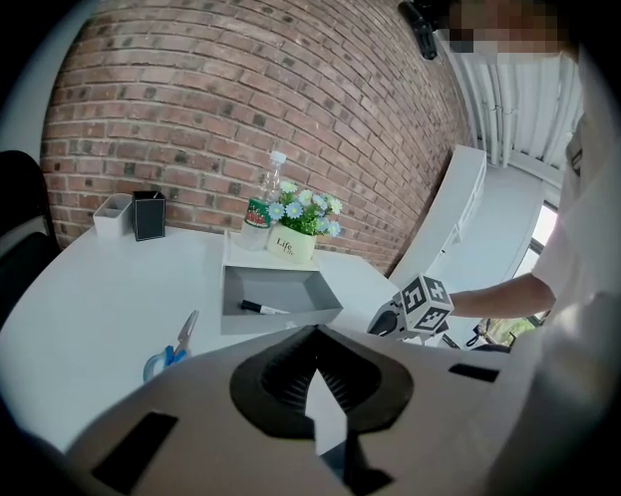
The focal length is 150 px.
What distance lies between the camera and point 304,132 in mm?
457

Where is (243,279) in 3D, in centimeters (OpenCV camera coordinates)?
(-15.5, 7.3, 32.8)

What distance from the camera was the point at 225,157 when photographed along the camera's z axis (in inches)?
15.52

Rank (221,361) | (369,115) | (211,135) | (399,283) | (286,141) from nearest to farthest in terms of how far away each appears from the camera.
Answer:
(221,361) → (211,135) → (286,141) → (369,115) → (399,283)

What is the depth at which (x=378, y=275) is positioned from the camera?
728mm

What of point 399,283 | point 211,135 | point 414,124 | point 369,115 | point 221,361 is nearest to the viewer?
point 221,361

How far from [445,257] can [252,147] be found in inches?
62.26

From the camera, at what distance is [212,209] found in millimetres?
454

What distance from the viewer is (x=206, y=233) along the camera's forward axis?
1.521 feet

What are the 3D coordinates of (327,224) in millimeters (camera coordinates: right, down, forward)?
(38, -53, 334)

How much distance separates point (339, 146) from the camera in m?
0.54

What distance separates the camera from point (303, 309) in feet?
1.09

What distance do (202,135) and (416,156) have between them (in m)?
1.11

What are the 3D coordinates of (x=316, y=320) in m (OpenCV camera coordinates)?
(0.012, 0.147, 0.288)

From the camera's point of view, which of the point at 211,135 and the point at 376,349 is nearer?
the point at 376,349

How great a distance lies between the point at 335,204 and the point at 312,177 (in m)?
0.31

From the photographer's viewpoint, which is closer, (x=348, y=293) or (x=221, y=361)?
(x=221, y=361)

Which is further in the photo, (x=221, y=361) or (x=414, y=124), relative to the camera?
(x=414, y=124)

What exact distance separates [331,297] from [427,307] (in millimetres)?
203

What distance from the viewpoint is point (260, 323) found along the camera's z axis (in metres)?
0.22

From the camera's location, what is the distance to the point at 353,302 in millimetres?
441

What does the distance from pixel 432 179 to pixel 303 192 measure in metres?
1.25

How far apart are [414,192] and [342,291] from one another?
3.095 ft
